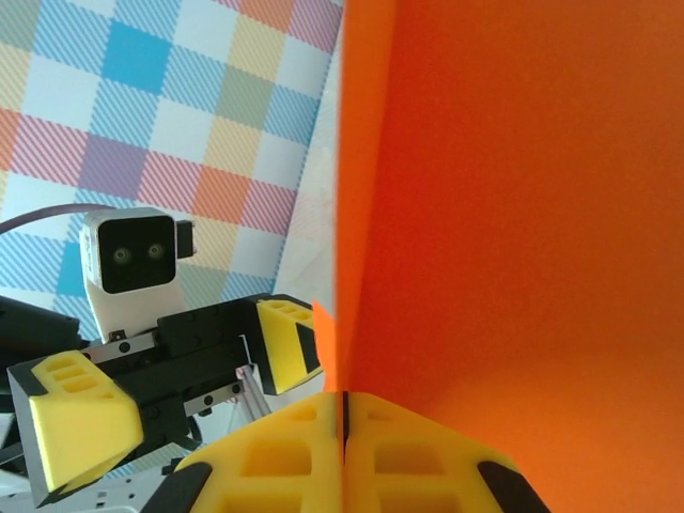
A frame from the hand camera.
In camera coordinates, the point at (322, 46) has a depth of 77.7 cm.
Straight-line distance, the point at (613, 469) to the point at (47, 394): 21.0 cm.
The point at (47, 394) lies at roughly 15.2 cm from the camera.
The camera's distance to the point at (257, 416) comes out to 69.6 cm.
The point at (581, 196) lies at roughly 15.8 cm from the camera.
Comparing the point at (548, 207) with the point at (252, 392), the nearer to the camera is the point at (548, 207).
